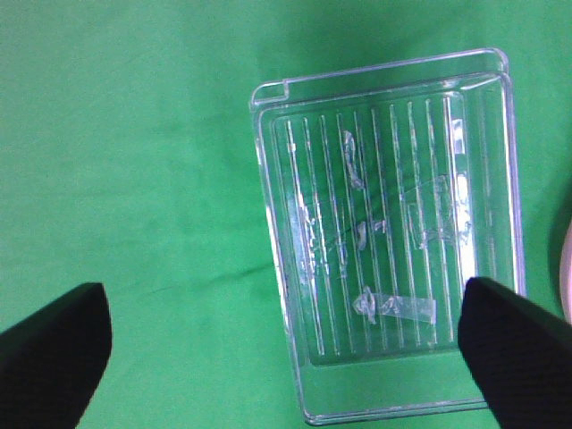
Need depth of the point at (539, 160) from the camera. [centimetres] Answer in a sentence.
In this image, the depth of the point at (539, 160) is roughly 28 cm.
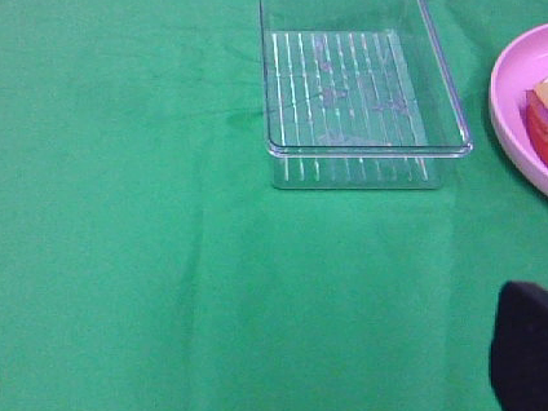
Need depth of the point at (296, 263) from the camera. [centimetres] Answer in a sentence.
In this image, the depth of the point at (296, 263) is roughly 41 cm.
